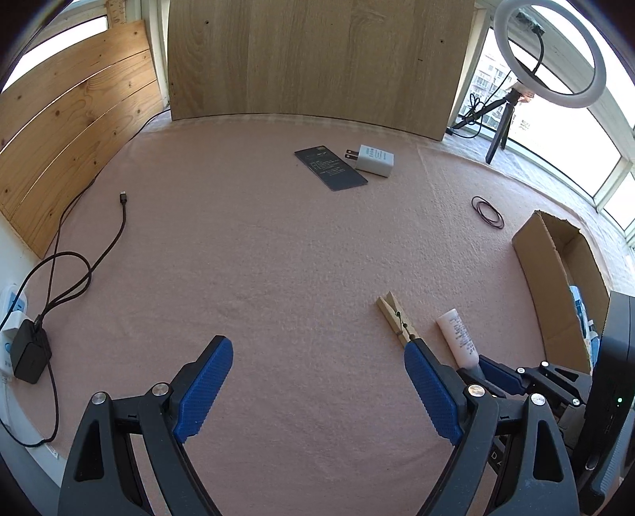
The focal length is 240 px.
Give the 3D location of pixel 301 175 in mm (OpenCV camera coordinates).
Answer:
(-21, -116, 282)

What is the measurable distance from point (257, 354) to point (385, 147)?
345 millimetres

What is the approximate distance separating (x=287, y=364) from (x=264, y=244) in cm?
11.2

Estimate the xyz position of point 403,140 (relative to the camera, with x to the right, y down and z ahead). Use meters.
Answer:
(0.147, -0.226, 0.364)

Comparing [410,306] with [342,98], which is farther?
[342,98]

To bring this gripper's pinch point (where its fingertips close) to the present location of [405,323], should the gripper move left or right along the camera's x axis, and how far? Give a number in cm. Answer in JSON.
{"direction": "right", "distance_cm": 6.9}

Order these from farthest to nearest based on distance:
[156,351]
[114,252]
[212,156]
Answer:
[212,156] > [114,252] > [156,351]

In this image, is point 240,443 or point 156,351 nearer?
point 240,443

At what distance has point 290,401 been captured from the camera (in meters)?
0.16

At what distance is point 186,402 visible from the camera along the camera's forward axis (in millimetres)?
64

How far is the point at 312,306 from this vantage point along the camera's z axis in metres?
0.20

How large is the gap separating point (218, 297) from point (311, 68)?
0.39m

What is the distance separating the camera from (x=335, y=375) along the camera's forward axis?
170 millimetres

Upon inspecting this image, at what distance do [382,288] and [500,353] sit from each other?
0.14 m

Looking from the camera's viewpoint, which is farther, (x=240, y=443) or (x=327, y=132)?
(x=327, y=132)

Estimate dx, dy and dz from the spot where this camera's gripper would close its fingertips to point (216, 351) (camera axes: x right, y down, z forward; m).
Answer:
(-0.044, 0.000, -0.036)

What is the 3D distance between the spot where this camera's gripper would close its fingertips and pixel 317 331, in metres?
0.06

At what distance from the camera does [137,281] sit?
7.53 inches

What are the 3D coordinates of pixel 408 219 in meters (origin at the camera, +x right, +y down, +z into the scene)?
(0.102, -0.058, 0.260)

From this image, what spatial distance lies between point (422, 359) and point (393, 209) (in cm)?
20.8

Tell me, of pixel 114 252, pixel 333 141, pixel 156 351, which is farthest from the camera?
pixel 333 141

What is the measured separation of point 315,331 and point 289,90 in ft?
1.32

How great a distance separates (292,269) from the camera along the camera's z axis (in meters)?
0.21

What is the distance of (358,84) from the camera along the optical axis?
1.086 feet

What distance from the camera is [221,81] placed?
32.3 cm

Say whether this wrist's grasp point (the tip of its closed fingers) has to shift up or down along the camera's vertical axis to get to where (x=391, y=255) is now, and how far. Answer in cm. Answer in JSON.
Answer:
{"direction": "up", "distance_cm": 4.9}

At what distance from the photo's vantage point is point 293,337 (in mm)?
183
